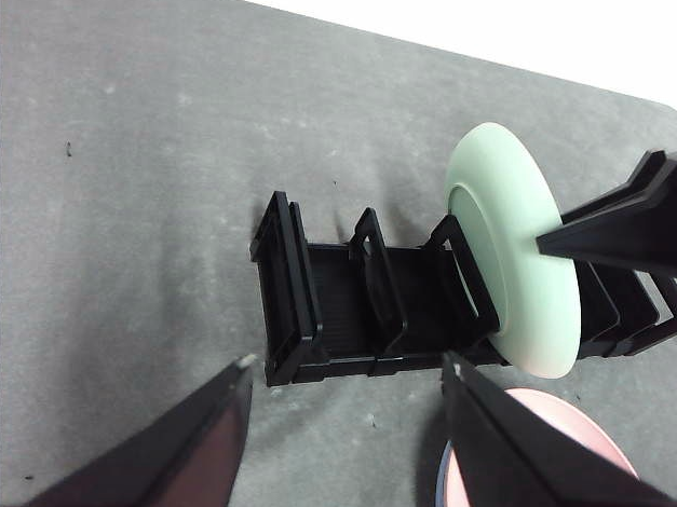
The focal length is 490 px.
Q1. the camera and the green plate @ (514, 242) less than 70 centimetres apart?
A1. yes

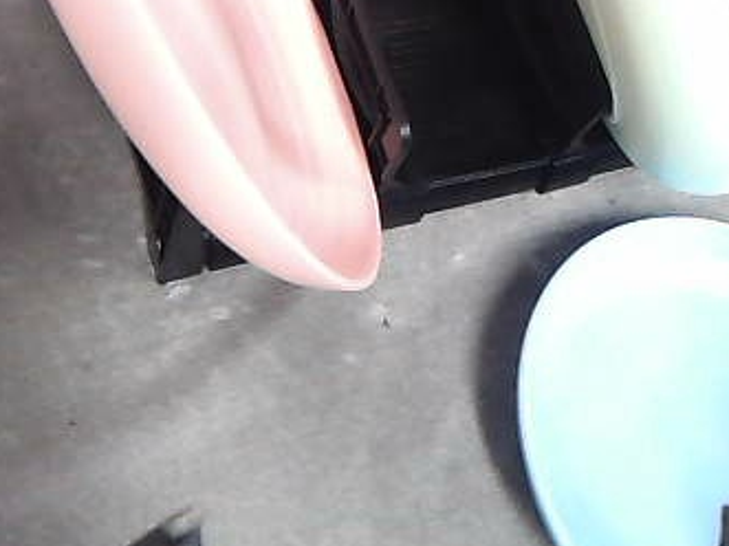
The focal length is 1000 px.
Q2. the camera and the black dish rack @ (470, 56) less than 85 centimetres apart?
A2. yes

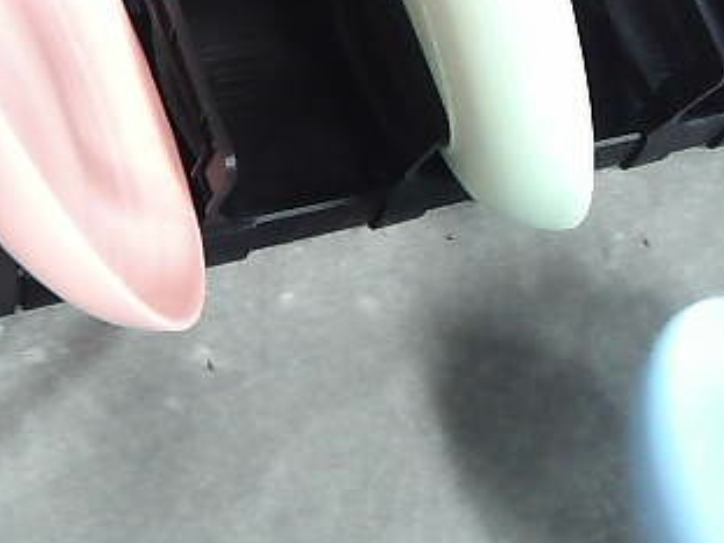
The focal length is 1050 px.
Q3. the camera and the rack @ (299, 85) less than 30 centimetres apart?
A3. no

